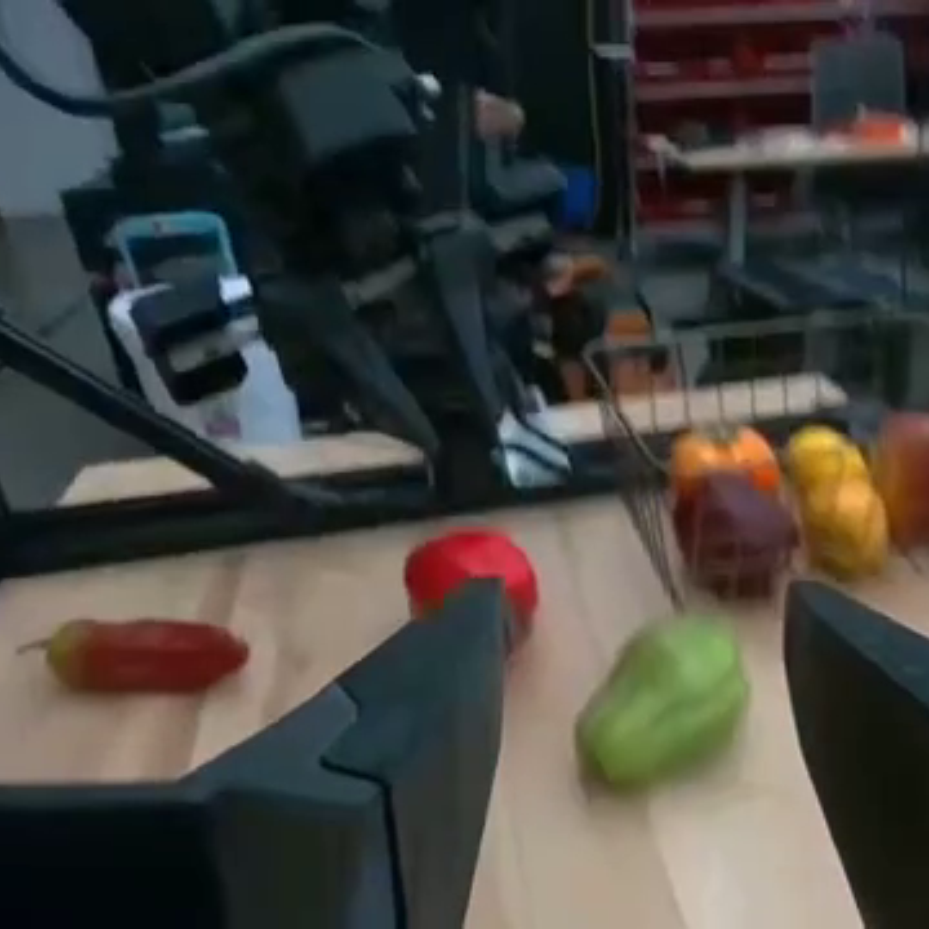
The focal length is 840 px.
**Question:** how long is the red pepper at (140, 656) actually, not in the image
Answer in cm.
**Answer:** 11.9

**Question:** How wide is the green pepper at (661, 713), for grasping purposes? Answer in cm.
**Answer:** 9.1

**Question:** 8.1 centimeters wide hole, the red pepper at (140, 656) pass or not
(yes/no)
**Answer:** Yes.

**Question:** Please tell me the depth of the red pepper at (140, 656) as seen from the camera. Answer in cm.
**Answer:** 49.8

